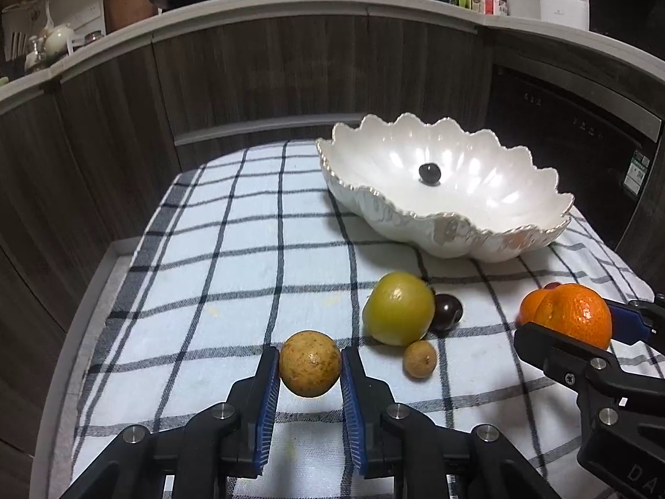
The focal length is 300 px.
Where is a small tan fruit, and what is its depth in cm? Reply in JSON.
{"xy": [309, 369], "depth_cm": 10.2}
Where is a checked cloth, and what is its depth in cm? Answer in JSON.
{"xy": [226, 260], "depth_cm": 26.1}
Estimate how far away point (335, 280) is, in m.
0.24
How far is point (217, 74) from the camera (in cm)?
64.0
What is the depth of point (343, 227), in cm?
29.0
